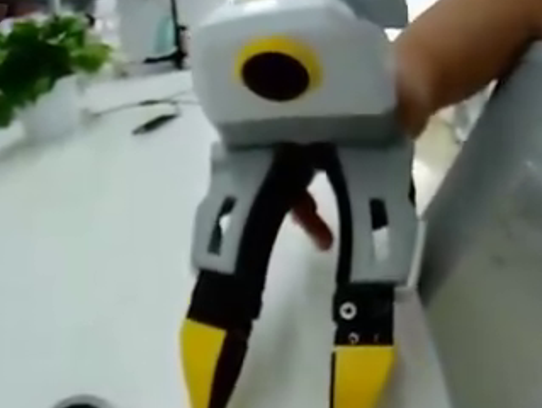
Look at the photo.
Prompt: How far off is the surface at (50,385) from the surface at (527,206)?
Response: about 294 millimeters

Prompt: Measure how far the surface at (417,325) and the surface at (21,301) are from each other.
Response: about 268 millimeters

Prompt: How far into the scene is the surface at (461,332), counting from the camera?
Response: about 204 millimeters

